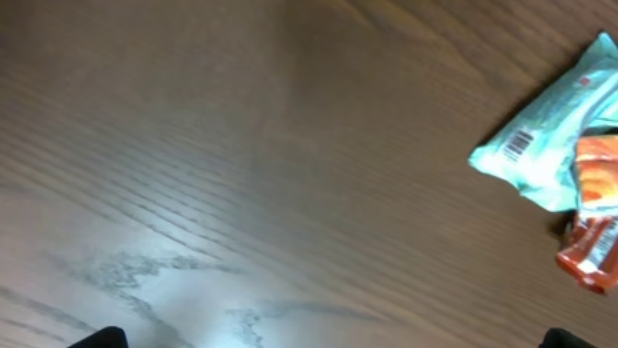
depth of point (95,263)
299 mm

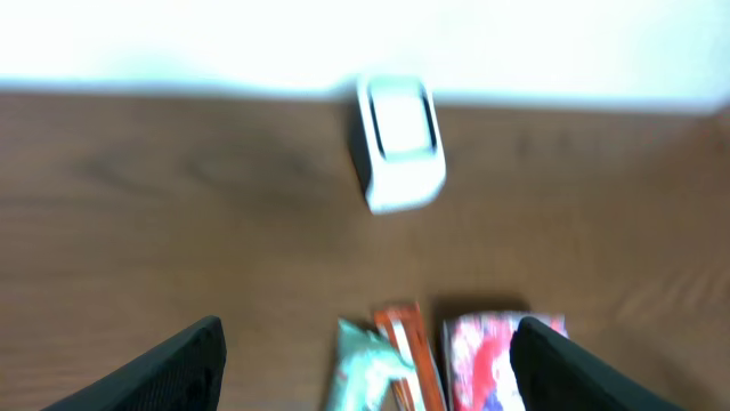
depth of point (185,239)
360 mm

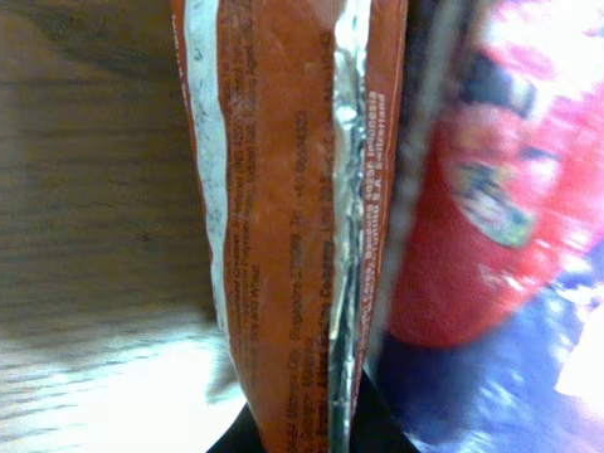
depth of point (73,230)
91 mm

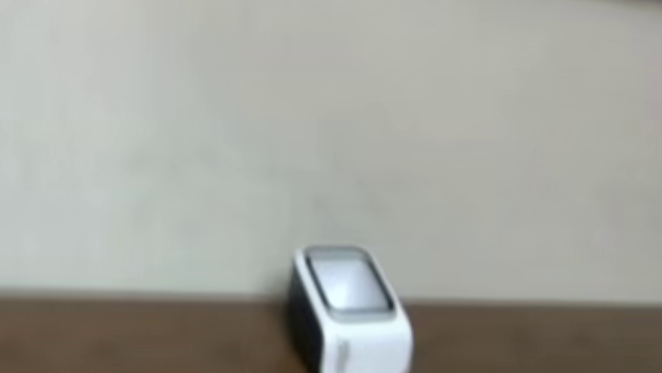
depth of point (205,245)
657 mm

